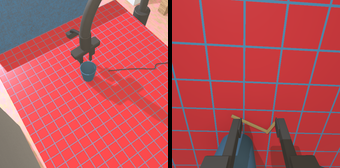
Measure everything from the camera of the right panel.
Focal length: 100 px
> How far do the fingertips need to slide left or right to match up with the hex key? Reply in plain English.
About 5 millimeters left.
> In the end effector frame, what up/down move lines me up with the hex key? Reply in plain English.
20 millimeters down relative to the gripper axis.
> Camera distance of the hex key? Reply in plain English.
149 millimeters from the camera.
